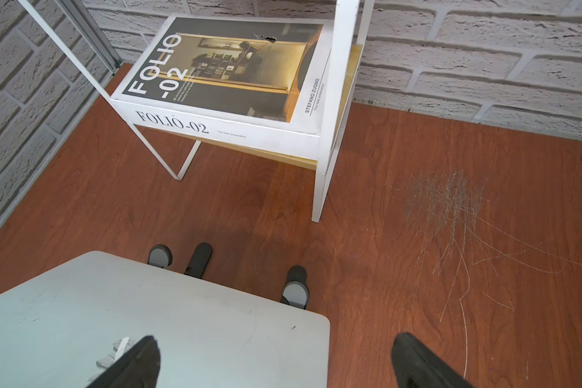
Compared with the jaws, the big book is off to the left.
The up/down move of the end effector in its own frame that lines it up with the big book is 91 millimetres up.
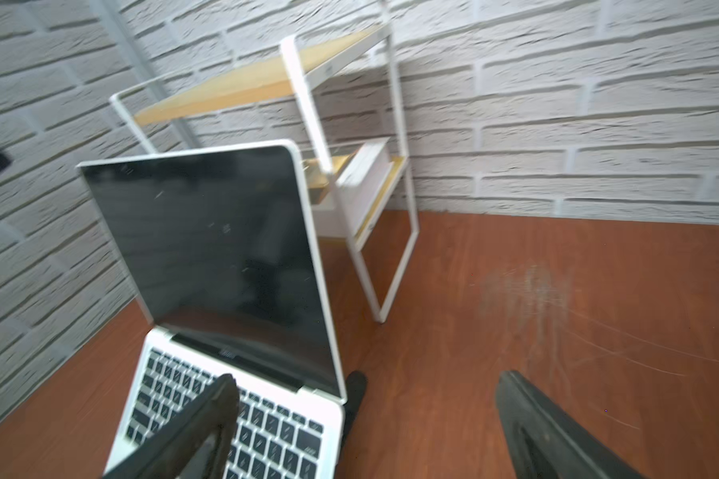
Compared with the jaws, the laptop lid is off to the left.
The up/down move of the end effector in its own frame that lines it up with the laptop lid is 4 millimetres up.
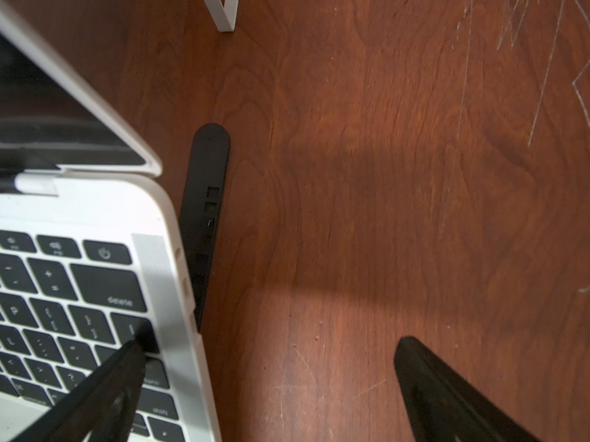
Compared with the jaws, the laptop lid is off to the left.
The up/down move of the end effector in its own frame that lines it up with the laptop lid is 84 millimetres up.
